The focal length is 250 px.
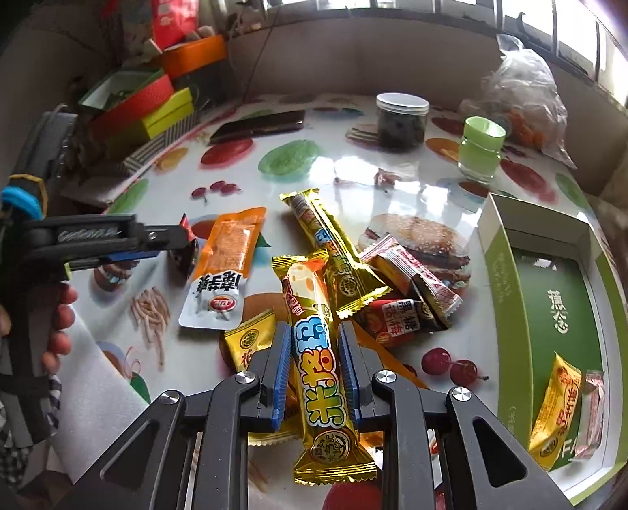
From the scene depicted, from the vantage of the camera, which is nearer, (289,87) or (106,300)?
(106,300)

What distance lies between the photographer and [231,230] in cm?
21.4

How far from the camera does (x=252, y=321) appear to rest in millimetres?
155

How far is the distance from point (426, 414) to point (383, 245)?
13.0cm

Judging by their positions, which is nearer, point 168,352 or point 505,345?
point 505,345

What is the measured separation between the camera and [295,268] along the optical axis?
145 millimetres

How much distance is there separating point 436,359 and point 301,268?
3.96 inches

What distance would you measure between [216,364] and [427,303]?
13.9 cm

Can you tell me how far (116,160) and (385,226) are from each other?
21.91 inches

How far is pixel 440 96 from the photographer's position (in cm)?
40.9

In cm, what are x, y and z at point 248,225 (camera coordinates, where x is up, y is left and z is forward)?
(2.6, 5.7, 21.4)

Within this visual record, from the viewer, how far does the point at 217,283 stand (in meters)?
0.18

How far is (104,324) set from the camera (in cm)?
17.2

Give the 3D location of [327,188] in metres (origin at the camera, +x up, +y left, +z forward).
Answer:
(0.067, -0.013, 0.245)

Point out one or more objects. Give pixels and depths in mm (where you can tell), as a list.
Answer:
- green box (556,312)
- phone (260,126): 364 mm
- printed round table (345,178): 253 mm
- long gold snack bar (318,345): 104 mm
- plastic bag (523,97)
- yellow packet (251,341): 140 mm

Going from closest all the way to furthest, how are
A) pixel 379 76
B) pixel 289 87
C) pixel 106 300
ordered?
pixel 106 300, pixel 379 76, pixel 289 87

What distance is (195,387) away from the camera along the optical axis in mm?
136

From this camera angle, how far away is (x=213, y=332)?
160 millimetres
